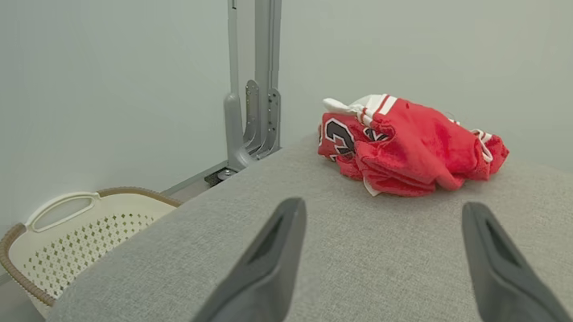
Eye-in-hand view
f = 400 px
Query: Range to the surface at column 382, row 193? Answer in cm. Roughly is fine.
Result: roughly 36 centimetres
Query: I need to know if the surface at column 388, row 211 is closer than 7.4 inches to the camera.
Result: no
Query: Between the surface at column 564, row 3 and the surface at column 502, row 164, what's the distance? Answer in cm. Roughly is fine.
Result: roughly 34 centimetres
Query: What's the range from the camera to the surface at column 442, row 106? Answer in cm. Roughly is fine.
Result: roughly 69 centimetres
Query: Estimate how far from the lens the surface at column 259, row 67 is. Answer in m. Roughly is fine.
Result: roughly 0.83 metres
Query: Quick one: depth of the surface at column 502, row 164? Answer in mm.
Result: roughly 395 millimetres
